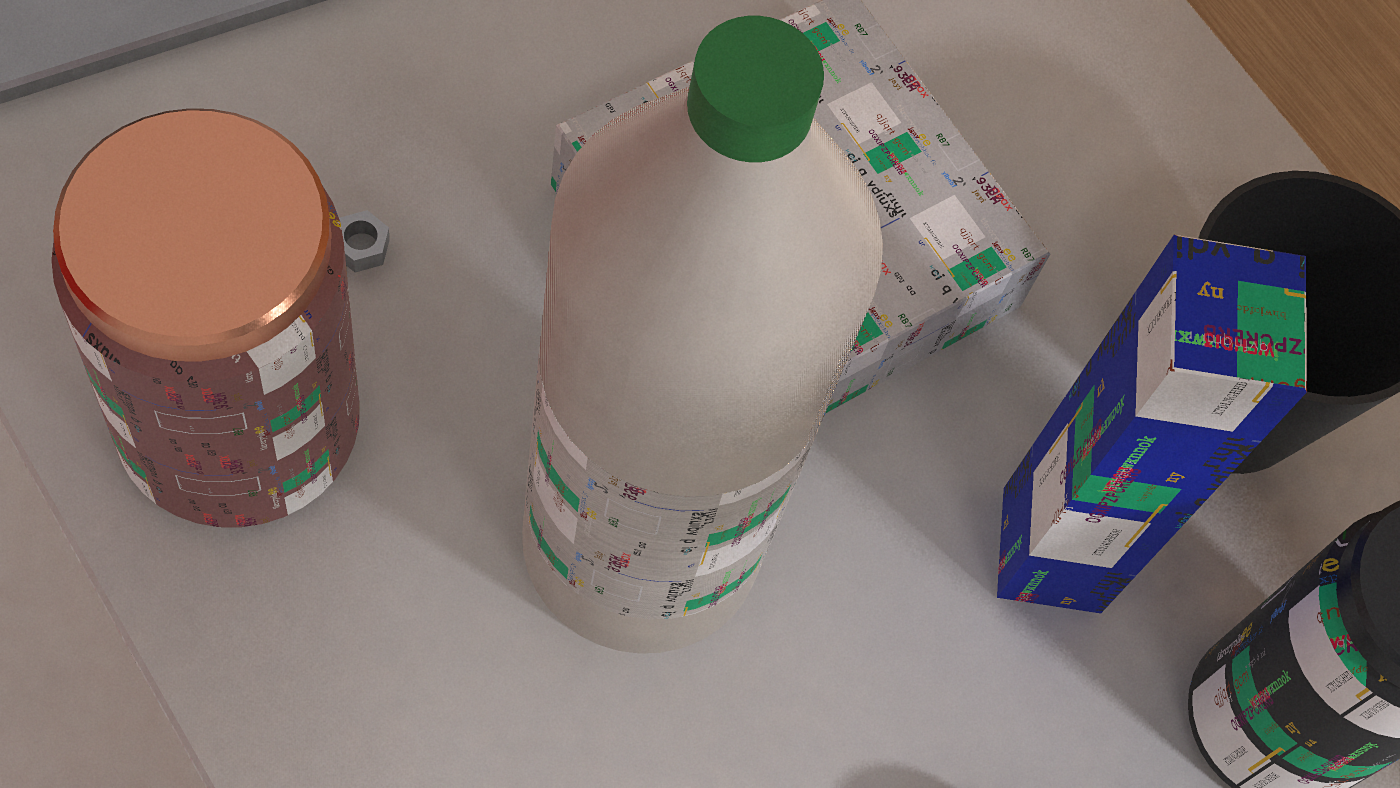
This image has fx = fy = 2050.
Input: Let me know the depth of the bottle.
Output: 51.4 centimetres
Input: The jar seen at (211,313): how wide?
Output: 8.7 centimetres
Input: closest to cam between the box seen at (1155,421) and the nut?
Output: the box
